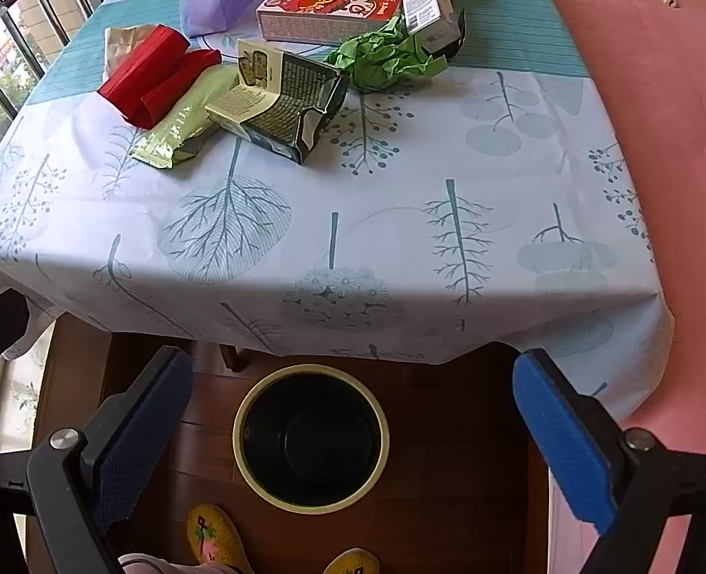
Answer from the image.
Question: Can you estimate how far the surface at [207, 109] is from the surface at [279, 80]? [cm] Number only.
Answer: 6.2

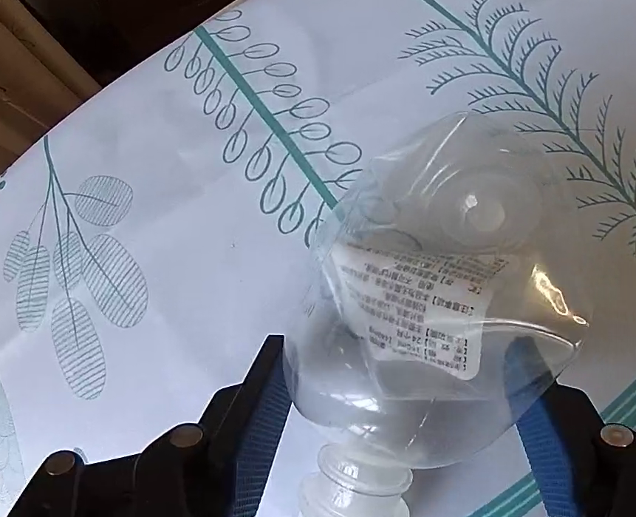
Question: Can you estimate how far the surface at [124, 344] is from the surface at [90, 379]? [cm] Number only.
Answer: 2.2

